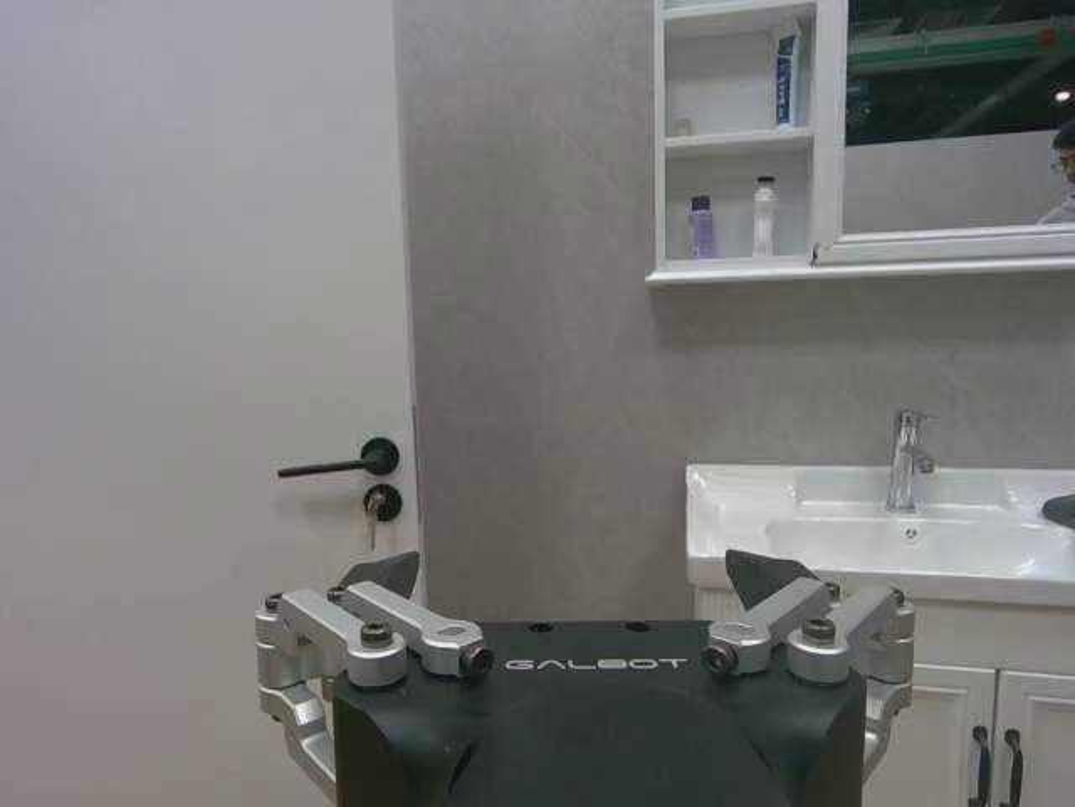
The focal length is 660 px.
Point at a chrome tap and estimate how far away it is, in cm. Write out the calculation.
Location: (909, 458)
Edge pixels: (908, 511), (917, 412)
Apparent span = √((917 - 908)² + (511 - 412)²) = 99 px
True span ≈ 18.3 cm
Depth = focal length × true span / apparent span = 660 × 18.3 / 99 = 122.0 cm
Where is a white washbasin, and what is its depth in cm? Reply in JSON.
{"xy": [976, 542], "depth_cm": 112.4}
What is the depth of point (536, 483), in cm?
140.3
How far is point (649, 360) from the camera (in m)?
1.32
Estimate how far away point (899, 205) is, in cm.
112.3
